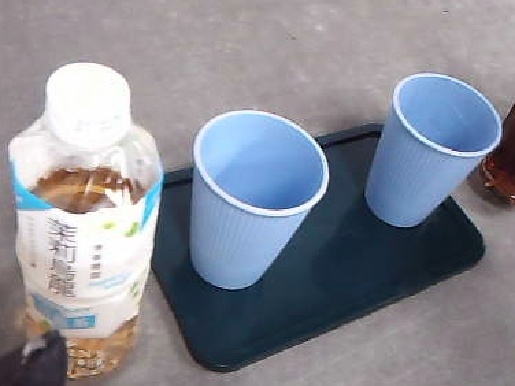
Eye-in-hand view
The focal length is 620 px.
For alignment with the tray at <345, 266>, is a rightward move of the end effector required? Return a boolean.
True
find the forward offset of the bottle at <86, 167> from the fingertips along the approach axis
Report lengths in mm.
~137 mm
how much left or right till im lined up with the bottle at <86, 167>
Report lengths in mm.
Left: 87 mm
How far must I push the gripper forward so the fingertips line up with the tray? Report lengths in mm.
~332 mm
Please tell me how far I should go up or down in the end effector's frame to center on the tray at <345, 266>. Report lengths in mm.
Down: 152 mm
